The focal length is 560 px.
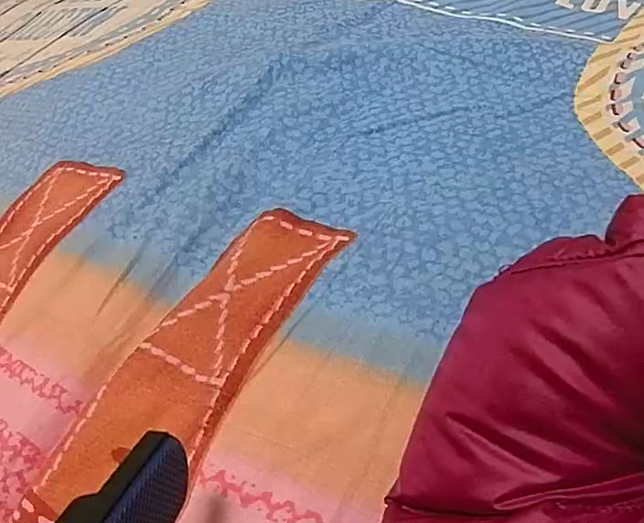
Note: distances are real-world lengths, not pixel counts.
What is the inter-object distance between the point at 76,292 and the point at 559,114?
0.216 metres

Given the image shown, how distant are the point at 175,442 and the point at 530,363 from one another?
0.235 ft

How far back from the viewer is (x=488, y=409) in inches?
3.96

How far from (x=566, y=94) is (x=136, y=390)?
0.747ft

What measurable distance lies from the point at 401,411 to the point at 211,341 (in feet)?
0.205

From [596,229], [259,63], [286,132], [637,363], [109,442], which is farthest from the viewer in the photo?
[259,63]

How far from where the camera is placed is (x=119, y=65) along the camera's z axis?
12.57 inches

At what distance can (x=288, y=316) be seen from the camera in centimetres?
17.4

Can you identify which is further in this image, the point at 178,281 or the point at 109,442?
the point at 178,281

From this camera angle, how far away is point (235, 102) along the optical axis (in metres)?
0.266

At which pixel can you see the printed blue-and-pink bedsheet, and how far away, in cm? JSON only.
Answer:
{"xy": [244, 121], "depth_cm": 25.4}

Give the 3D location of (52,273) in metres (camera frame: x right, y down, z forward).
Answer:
(-0.105, 0.004, 0.201)

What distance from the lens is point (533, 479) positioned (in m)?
0.097

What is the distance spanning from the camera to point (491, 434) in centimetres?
10.0

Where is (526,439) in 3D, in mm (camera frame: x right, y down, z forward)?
(38, 34, 98)

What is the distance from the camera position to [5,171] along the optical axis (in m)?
0.258

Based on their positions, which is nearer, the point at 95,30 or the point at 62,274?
the point at 62,274

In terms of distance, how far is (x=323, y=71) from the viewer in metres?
0.277
